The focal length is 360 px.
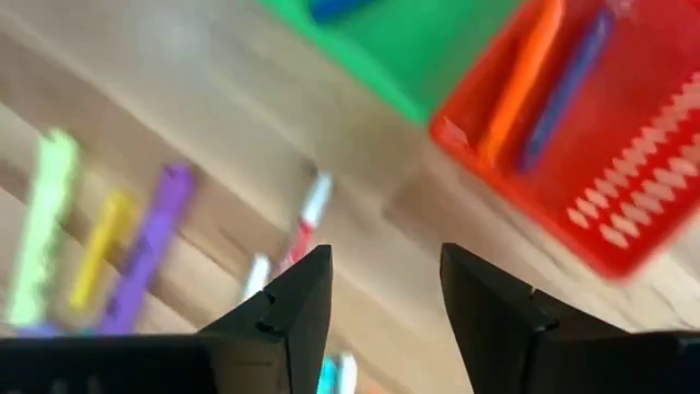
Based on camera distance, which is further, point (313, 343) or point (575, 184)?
point (575, 184)

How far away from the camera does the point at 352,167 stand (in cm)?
20.6

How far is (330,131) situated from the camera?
202mm

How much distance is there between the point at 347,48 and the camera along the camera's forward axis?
0.191 metres

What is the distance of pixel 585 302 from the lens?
21.7 centimetres

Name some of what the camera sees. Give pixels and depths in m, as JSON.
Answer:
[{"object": "markers", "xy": [143, 252], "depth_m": 0.204}, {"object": "red-and-white marker", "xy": [304, 223], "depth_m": 0.205}]

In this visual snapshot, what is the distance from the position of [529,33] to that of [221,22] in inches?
6.40

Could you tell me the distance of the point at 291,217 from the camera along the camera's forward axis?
213 millimetres

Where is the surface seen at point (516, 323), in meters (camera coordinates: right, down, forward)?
(0.029, 0.023, 0.064)

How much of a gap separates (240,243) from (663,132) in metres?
0.239

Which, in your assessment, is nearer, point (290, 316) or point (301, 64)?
point (290, 316)

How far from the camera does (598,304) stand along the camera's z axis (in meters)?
0.217

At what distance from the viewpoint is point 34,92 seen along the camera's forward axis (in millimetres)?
203

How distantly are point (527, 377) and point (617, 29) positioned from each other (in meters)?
0.200

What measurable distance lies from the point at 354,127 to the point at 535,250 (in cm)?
12.9

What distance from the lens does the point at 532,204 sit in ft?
0.496

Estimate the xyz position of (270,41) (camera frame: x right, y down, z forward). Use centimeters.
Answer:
(-4.7, -8.6, 19.4)

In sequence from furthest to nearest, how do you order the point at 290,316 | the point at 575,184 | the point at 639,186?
the point at 575,184 > the point at 639,186 > the point at 290,316
